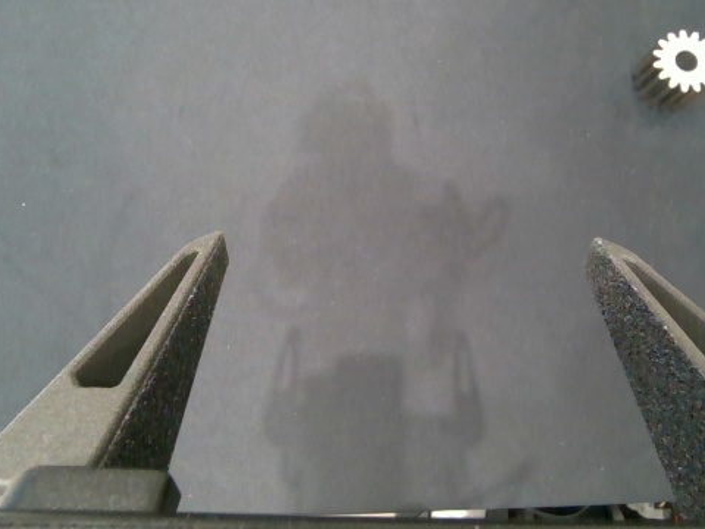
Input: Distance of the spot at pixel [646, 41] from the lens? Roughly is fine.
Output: ~32 centimetres.
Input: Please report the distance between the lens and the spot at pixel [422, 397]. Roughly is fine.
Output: ~29 centimetres.
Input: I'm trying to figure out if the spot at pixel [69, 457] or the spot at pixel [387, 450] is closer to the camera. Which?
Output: The spot at pixel [69, 457].
